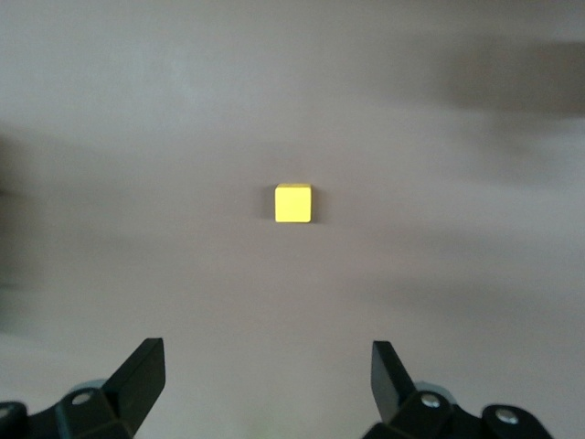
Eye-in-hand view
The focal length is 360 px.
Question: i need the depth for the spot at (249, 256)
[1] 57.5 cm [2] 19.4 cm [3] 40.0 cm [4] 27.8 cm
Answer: [1] 57.5 cm

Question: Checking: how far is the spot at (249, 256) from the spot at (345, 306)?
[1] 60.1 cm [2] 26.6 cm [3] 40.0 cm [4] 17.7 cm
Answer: [4] 17.7 cm

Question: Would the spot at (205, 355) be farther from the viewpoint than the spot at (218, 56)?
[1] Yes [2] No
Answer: [1] Yes

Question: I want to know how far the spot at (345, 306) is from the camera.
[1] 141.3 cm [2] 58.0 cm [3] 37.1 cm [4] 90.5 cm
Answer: [2] 58.0 cm

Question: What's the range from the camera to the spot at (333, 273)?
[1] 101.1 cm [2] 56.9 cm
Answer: [2] 56.9 cm

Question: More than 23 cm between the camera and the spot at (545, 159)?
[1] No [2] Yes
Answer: [2] Yes

